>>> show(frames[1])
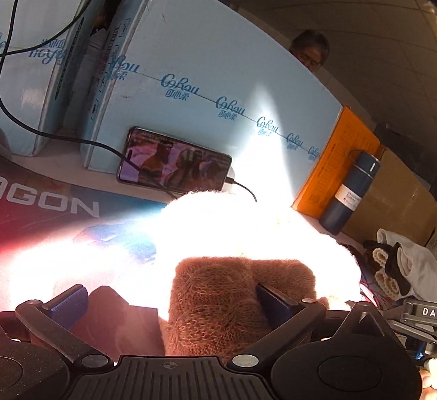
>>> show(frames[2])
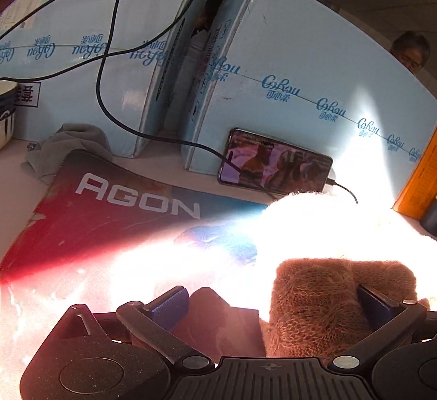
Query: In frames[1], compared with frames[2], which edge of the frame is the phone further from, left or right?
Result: right
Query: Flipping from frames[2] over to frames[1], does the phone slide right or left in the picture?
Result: left
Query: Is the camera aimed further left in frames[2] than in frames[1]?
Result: yes
